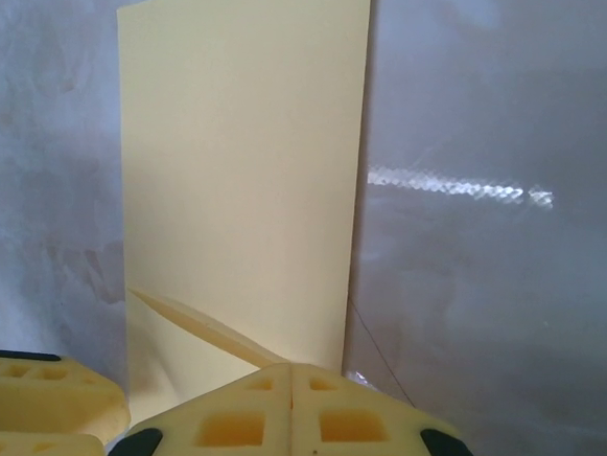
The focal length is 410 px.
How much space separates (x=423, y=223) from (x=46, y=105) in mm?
167

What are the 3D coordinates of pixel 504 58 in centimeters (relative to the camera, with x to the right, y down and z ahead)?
(3.6, -3.1, 7.5)

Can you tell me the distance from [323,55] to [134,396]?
0.142 m

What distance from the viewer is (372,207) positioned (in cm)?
9.3

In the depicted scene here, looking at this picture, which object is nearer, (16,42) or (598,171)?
(598,171)

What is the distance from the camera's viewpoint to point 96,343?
0.170 meters

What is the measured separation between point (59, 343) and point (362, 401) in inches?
6.90

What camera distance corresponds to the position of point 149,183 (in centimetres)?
13.7

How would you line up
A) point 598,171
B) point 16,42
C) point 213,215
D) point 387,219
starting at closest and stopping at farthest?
1. point 598,171
2. point 387,219
3. point 213,215
4. point 16,42

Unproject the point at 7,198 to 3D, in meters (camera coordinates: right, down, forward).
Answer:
(-0.152, -0.015, 0.205)

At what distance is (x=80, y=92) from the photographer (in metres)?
0.154

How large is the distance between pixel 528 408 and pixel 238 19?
4.41 inches

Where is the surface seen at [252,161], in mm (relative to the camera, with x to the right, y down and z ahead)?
(-14, -18, 111)

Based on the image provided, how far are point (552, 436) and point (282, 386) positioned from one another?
52 millimetres

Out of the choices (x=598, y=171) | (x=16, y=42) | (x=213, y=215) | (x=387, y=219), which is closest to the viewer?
(x=598, y=171)

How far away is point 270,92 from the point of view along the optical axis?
10.5 centimetres

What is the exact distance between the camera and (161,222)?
136 millimetres

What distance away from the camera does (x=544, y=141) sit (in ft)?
0.240

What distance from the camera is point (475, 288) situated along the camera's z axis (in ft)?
0.271

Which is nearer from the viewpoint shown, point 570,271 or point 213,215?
point 570,271

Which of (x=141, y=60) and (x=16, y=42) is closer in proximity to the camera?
(x=141, y=60)

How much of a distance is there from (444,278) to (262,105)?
0.203ft

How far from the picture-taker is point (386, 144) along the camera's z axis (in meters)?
0.089
